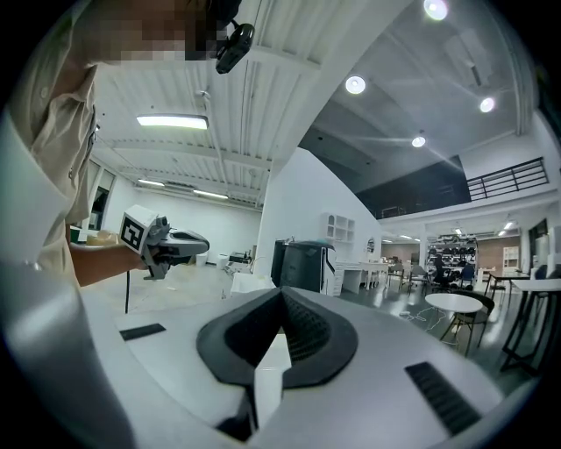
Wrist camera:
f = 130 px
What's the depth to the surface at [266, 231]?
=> 2.01 meters
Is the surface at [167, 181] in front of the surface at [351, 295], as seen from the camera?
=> no
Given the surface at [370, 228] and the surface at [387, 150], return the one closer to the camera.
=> the surface at [370, 228]
